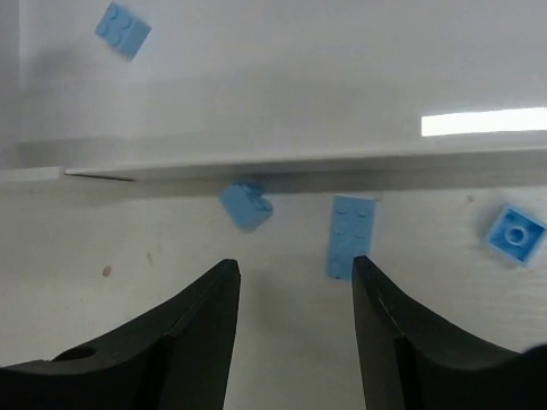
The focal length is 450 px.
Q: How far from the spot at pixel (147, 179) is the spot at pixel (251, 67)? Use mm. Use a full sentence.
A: The real-world distance between the spot at pixel (251, 67) and the spot at pixel (147, 179) is approximately 66 millimeters.
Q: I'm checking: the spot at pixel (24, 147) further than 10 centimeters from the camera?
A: Yes
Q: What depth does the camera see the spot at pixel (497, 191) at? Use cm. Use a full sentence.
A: The distance from the camera to the spot at pixel (497, 191) is 15.0 centimeters.
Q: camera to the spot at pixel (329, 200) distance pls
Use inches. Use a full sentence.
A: Looking through the camera, the spot at pixel (329, 200) is about 6.8 inches away.
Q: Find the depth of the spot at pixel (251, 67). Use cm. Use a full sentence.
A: From the lens, the spot at pixel (251, 67) is about 18.1 centimeters away.
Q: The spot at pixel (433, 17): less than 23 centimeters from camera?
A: Yes
